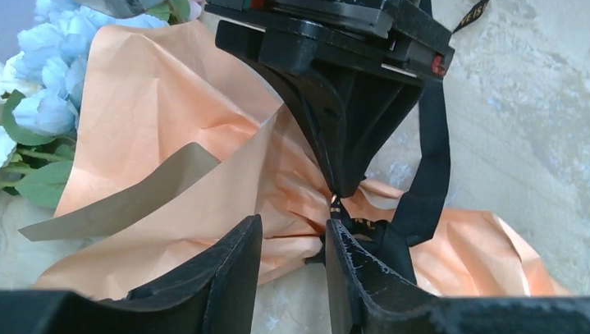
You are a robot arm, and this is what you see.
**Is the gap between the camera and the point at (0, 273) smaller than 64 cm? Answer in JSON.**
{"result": true}

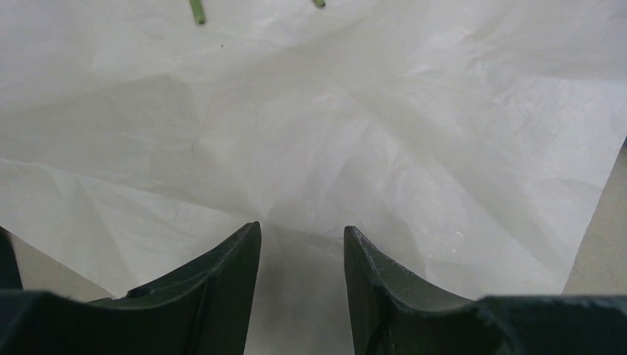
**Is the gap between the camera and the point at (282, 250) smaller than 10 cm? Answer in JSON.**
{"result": false}

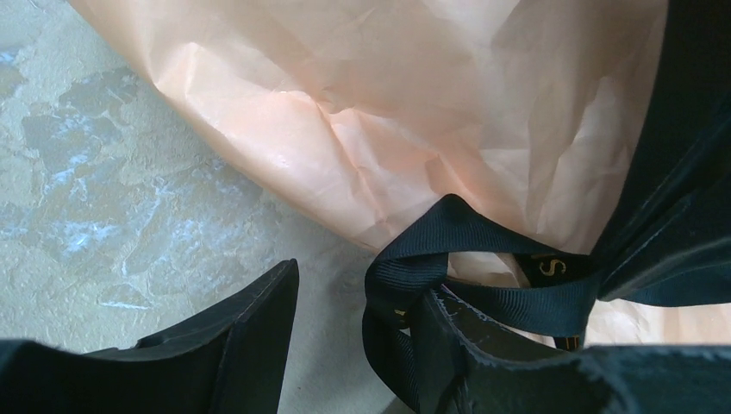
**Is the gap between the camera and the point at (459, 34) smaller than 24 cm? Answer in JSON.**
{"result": true}

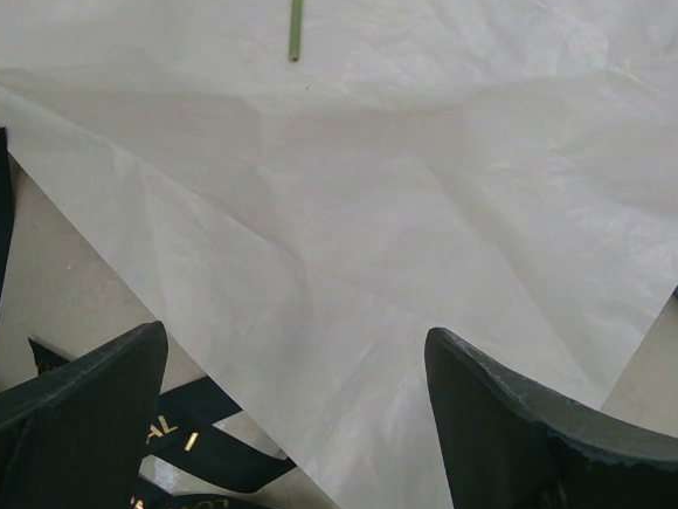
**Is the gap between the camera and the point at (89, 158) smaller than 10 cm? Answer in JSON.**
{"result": false}

